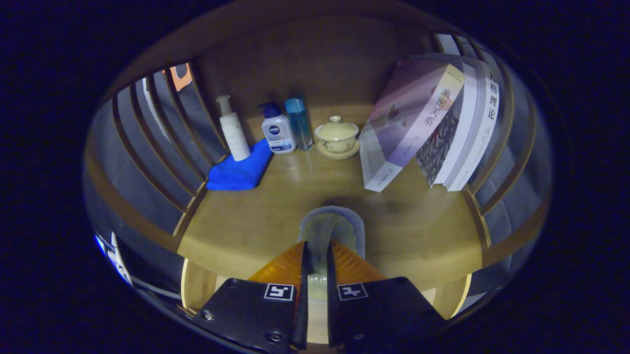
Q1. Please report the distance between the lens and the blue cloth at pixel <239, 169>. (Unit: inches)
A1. Around 11.6 in.

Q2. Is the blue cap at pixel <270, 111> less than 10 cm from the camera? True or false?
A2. False

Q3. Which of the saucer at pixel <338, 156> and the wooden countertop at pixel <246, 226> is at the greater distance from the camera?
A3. The saucer lies farther out.

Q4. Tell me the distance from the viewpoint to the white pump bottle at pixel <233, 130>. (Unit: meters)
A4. Approximately 0.297 m.

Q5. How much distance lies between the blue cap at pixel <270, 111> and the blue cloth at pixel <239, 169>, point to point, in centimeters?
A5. Just about 14.8 cm.

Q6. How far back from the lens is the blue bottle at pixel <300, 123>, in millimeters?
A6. It's 293 mm away.

